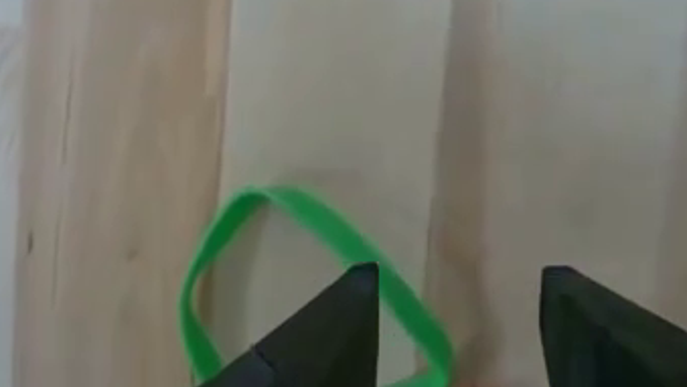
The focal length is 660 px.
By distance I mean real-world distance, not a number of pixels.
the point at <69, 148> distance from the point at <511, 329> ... 99 millimetres
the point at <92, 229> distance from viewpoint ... 143 millimetres
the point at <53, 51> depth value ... 139 millimetres
